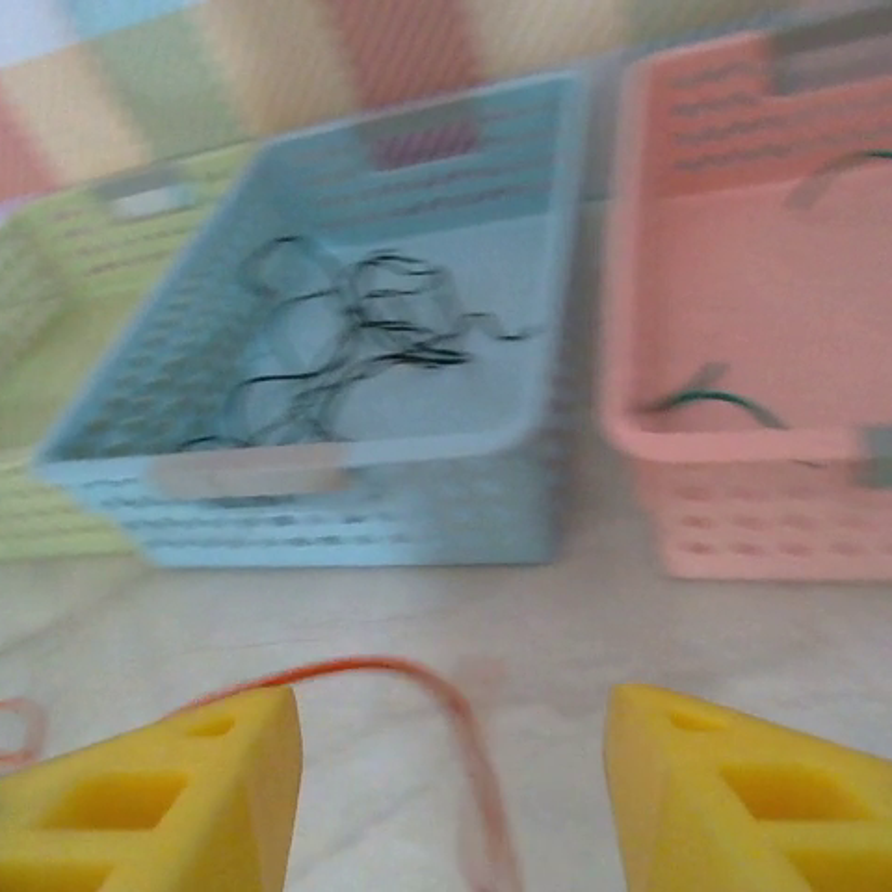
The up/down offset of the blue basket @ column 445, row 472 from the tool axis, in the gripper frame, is 40 mm down.
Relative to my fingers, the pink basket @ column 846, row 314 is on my right.
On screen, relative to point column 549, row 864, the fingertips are higher.
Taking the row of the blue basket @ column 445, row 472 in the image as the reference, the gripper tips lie below it.
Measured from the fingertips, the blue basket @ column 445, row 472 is 148 mm away.
